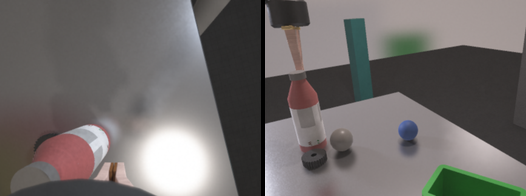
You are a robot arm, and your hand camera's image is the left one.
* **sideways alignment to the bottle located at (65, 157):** 0.04 m to the left
